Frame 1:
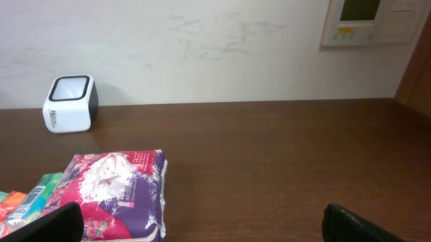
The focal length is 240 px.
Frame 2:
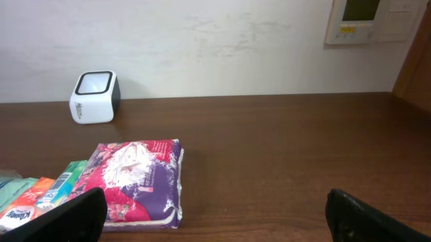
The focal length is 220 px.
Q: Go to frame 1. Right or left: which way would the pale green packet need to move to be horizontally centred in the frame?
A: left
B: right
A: B: right
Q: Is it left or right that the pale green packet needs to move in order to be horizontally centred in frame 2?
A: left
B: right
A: B: right
